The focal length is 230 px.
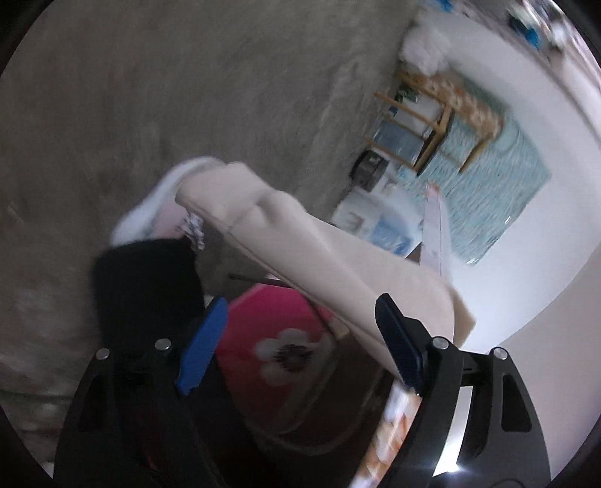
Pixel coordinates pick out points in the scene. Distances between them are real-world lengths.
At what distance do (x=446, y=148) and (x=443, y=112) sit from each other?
51.3 cm

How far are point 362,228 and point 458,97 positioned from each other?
1385mm

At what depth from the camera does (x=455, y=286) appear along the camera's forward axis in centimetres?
201.6

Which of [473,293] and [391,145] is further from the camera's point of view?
[473,293]

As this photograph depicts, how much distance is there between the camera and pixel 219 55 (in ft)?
0.57

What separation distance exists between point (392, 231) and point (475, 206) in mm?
825

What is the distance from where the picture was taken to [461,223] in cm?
172.2

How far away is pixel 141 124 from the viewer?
149 mm

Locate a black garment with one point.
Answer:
(150,285)

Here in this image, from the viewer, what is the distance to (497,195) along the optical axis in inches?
56.08

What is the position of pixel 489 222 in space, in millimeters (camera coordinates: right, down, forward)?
(1680, -154, 1574)

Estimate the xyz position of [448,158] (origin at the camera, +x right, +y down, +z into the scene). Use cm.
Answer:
(119.1, -66.2, 152.4)

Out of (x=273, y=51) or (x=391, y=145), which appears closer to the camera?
(x=273, y=51)

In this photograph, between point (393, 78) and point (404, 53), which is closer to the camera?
point (404, 53)

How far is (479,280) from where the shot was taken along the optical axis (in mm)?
1836

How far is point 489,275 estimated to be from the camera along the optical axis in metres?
1.75

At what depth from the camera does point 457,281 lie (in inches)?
78.02

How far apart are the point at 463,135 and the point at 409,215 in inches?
34.85

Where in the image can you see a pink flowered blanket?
(278, 338)
